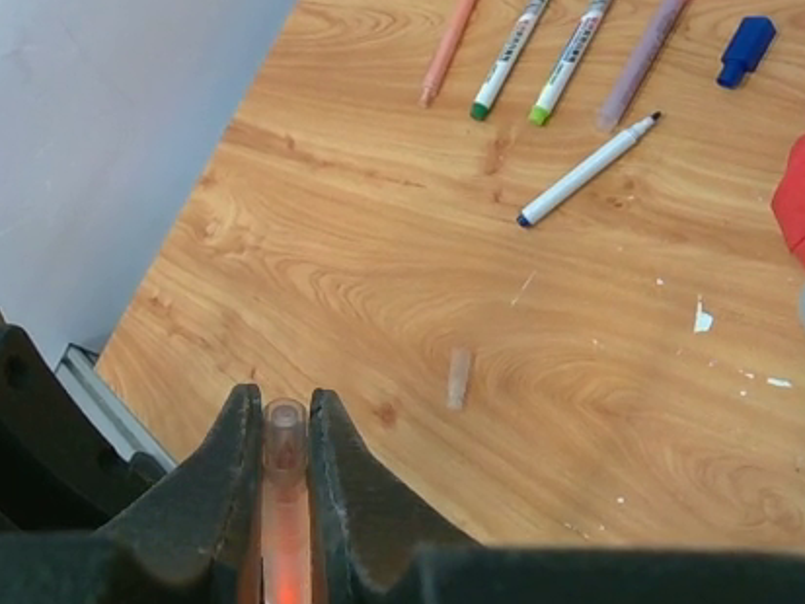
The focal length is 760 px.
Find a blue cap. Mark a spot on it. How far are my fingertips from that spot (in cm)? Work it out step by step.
Where the fingertips would meet: at (261, 407), depth ~ 14.9 cm
Blue cap: at (757, 30), depth ~ 35.1 cm
Forward = object depth - fingertip depth = 35.1 - 14.9 = 20.2 cm
Right of the fingertips ~ 22.3 cm
Down from the fingertips ~ -14.9 cm
Straight-line distance = sqrt(forward**2 + right**2 + down**2) = sqrt(20.2**2 + 22.3**2 + (-14.9)**2) = 33.6 cm
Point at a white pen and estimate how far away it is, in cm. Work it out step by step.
Pixel: (632, 135)
Opposite edges: (520, 224), (660, 112)
Apparent size = sqrt((660 - 520)**2 + (224 - 112)**2) = 179 px
Physical size ~ 8.7 cm
Depth = focal length * physical size / apparent size = 760 * 8.7 / 179 = 36.9 cm
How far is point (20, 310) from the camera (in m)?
0.716
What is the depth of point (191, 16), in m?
0.715
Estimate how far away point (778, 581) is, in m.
0.033
